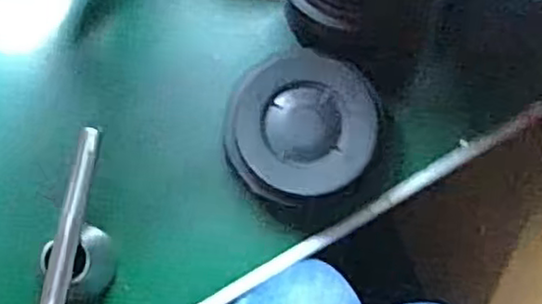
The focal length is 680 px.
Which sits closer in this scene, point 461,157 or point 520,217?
point 461,157

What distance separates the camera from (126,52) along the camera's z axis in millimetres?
597

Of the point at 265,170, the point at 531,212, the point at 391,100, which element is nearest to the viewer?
the point at 265,170

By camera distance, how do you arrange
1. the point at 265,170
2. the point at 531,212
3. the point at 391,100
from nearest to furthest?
the point at 265,170 → the point at 391,100 → the point at 531,212

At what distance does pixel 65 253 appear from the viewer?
487 mm

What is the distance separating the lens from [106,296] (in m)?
0.547

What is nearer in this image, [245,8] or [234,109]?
[234,109]

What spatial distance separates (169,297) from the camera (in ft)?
1.878

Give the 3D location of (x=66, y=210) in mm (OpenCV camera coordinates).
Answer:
(-151, 43, 491)

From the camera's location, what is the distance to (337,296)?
1.754 ft

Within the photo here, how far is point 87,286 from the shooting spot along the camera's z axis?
0.538m

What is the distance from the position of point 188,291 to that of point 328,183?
156 millimetres

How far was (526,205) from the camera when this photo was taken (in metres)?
0.661

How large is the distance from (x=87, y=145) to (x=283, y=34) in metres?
0.196

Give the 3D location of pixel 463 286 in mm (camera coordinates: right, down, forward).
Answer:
(197, 140, 722)

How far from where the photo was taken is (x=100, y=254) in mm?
544

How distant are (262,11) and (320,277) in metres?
0.231

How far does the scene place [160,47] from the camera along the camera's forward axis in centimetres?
59.9

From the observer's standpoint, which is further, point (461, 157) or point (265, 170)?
point (461, 157)

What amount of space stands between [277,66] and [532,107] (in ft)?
0.713

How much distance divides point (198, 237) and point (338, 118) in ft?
0.513

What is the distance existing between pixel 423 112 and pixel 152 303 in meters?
0.279

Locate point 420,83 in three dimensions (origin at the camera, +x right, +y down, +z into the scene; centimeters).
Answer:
(12.2, -5.6, 58.1)
